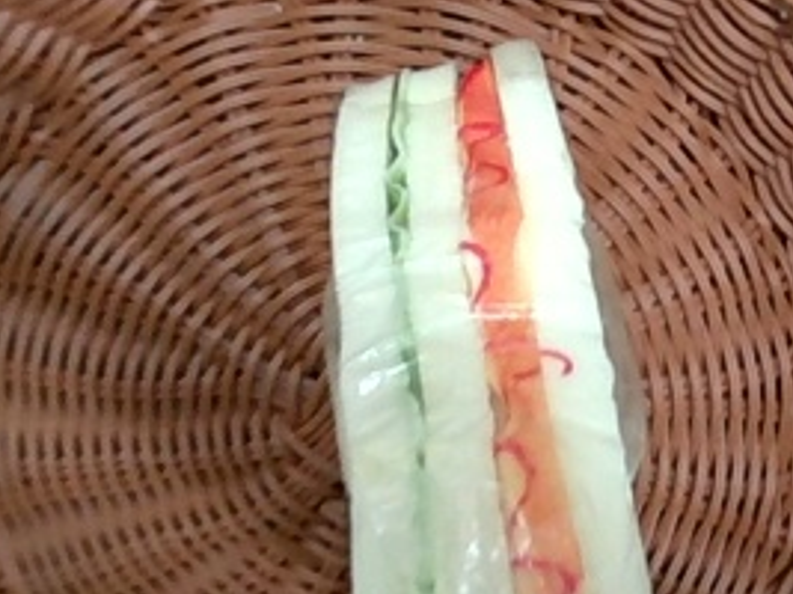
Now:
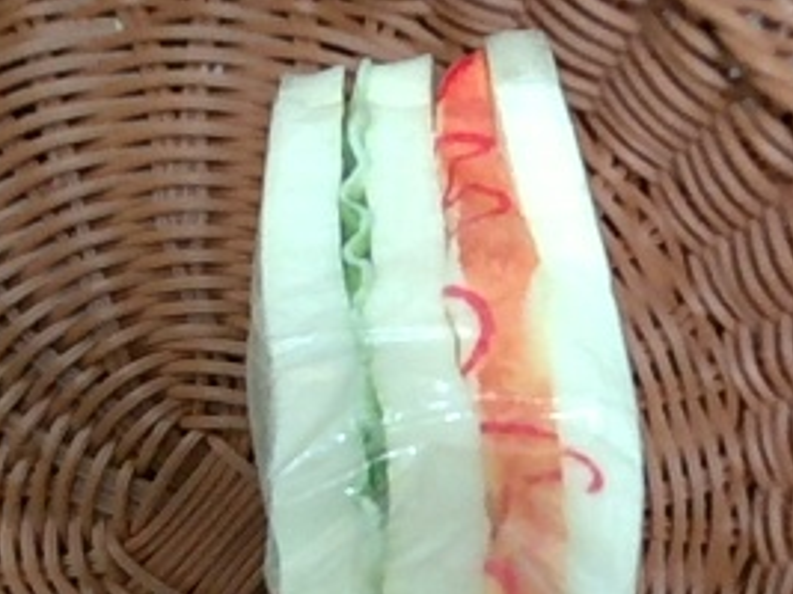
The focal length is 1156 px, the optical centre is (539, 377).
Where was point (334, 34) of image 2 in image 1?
[451, 4]
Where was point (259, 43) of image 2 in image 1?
[391, 15]
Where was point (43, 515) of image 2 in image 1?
[230, 410]
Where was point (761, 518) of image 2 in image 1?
out of view
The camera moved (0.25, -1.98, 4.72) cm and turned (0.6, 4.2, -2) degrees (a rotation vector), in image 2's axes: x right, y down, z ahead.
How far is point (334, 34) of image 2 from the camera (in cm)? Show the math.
In image 1: (451, 4)
Lens distortion: small
With the camera's turn undone = (451, 4) rotated by (-0.6, -4.2, 2) degrees = (379, 10)
Disparity in x = 379 − 334 = 45 px
Pixels from centre = 379 − 539 = -160 px
Depth = (focal length × move right − pixels from centre × move ahead) ÷ disparity = (1156 × 0.25 − (-160) × 4.72) ÷ 45 = (289 − (-755.2)) ÷ 45 = 1044.2 ÷ 45 = 23.2 cm
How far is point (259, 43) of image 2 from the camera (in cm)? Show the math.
In image 1: (391, 15)
Lens distortion: small
With the camera's turn undone = (391, 15) rotated by (-0.6, -4.2, 2) degrees = (317, 18)
Disparity in x = 317 − 259 = 58 px
Pixels from centre = 317 − 539 = -222 px
Depth = (focal length × move right − pixels from centre × move ahead) ÷ disparity = (1156 × 0.25 − (-222) × 4.72) ÷ 58 = (289 − (-1047.84)) ÷ 58 = 1336.84 ÷ 58 = 23.0 cm
